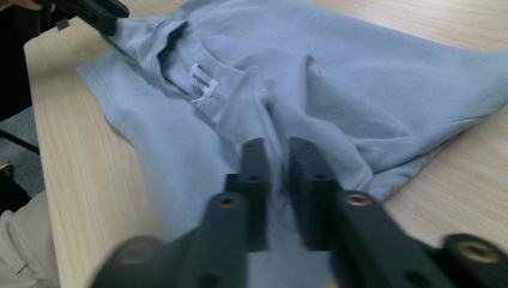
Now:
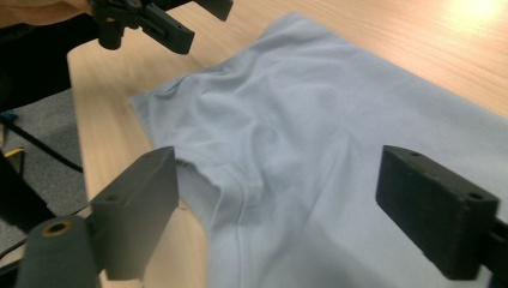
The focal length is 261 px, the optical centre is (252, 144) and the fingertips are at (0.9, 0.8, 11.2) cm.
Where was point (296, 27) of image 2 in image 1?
out of view
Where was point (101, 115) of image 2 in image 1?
[54, 90]
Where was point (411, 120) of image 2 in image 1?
[311, 42]
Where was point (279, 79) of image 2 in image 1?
[202, 29]
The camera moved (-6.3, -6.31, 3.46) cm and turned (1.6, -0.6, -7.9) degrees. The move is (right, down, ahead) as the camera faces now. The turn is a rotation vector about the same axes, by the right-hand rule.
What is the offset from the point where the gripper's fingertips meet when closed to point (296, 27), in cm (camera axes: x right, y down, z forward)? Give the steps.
Same point in image 1: out of view, so can't triangulate
Estimated depth ≈ 31.0 cm
Right of the camera = (x − centre x) × depth ÷ focal length = (296 − 252) × 31.0 ÷ 261 = 5.2 cm
Down from the camera = (y − centre y) × depth ÷ focal length = (27 − 144) × 31.0 ÷ 261 = -13.9 cm
From the fingertips = (right, down, depth) − fingertips = (5.2, -13.9, 31.0) − (0.9, 0.8, 11.2) = (4.3, -14.7, 19.8) cm
Would the fingertips close on that exact spot? no
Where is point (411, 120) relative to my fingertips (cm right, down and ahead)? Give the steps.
Same point in image 1: (311, 42)
Lens distortion: small
Corrected for the turn = (311, 42) rotated by (-1.6, 0.6, 7.9) degrees = (326, 59)
Disparity in x = 326 − 411 = -85 px
Pixels from centre = 326 − 252 = 74 px
Depth = (focal length × move right − pixels from centre × move ahead) ÷ disparity = (261 × (-6.3) − 74 × 3.46) ÷ (-85) = (-1644.3 − 256.04) ÷ (-85) = -1900.34 ÷ (-85) = 22.4 cm
Right of the camera ≈ 13.8 cm
Down from the camera ≈ -2.1 cm
From the fingertips = (right, down, depth) − fingertips = (13.8, -2.1, 22.4) − (0.9, 0.8, 11.2) = (12.9, -2.9, 11.2) cm
Would the fingertips close on that exact spot? no
